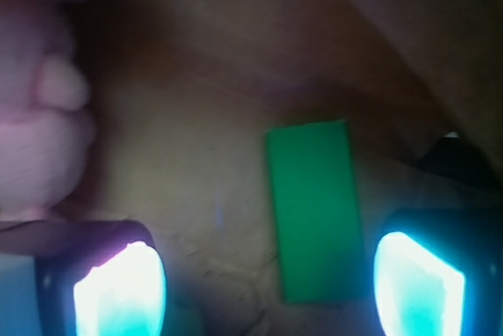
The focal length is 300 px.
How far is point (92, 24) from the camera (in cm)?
11.4
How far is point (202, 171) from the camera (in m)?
0.115
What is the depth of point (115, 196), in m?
0.108
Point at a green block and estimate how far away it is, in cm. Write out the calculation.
Location: (313, 212)
Edge pixels: (305, 124), (327, 301)
Size in the image = sqrt((327 - 305)^2 + (301 - 124)^2) = 178 px
Actual size ≈ 6.0 cm
Distance = focal length * actual size / size in the image = 300 * 6.0 / 178 = 10.1 cm
